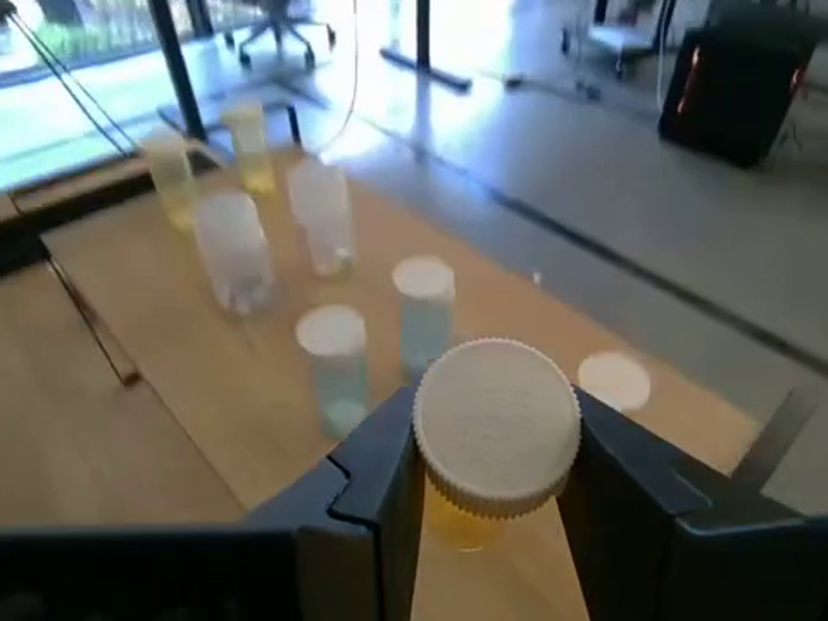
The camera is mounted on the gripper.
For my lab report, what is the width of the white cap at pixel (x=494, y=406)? approximately 1.0 in
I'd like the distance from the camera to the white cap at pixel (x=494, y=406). approximately 3.4 in
